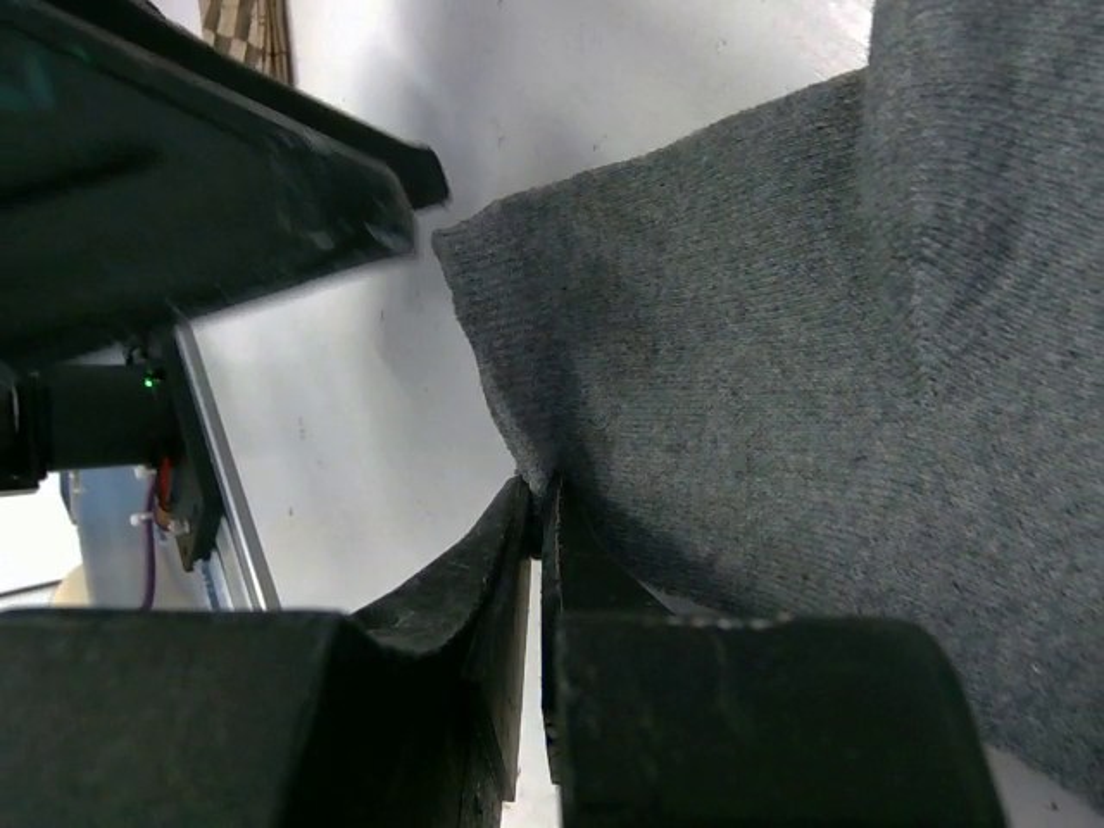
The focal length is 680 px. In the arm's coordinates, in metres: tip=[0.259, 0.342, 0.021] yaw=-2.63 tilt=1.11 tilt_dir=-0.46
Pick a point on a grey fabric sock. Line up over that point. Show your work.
Grey fabric sock: pixel (799, 337)
Where the gripper would land: (554, 492)
Error right in the picture ≈ 0.060 m
Error up in the picture ≈ 0.032 m
Picture right, in the arm's axes = (cos(yaw), sin(yaw)) = (cos(-2.63), sin(-2.63)) = (-0.872, -0.490)
Picture up, in the arm's axes = (-sin(yaw), cos(yaw)) = (0.490, -0.872)
Move = error right × picture right + error up × picture up = 0.060 × (-0.872, -0.490) + 0.032 × (0.490, -0.872) = (-0.037, -0.057) m
Goal = tip + move = (0.259, 0.342) + (-0.037, -0.057) = (0.222, 0.285) m
Length of the move = √((-0.037)² + (-0.057)²) = 0.068 m
Lined up to begin with (within 0.02 m)? 0.068 ≥ 0.02, so no
